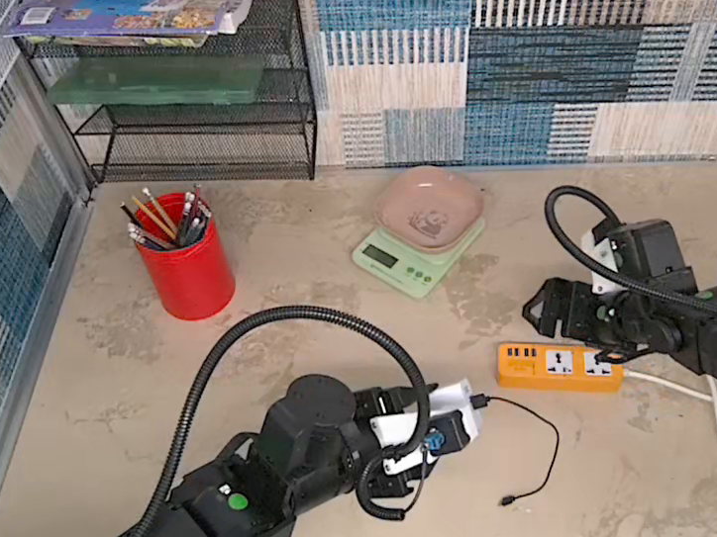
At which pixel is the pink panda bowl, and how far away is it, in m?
(429, 208), 1.124 m
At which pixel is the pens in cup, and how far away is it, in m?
(162, 220), 0.997 m
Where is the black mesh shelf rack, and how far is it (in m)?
(202, 66), 1.073 m
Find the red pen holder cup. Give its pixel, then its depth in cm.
(177, 239), 100.2 cm
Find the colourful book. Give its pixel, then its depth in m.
(152, 11), 0.831 m
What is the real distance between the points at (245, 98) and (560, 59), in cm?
47.3
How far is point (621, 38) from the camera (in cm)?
109.7
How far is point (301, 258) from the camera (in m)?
1.127
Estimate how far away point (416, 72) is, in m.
1.126
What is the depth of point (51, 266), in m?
1.175
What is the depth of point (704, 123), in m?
1.216
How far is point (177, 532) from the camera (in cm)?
55.1
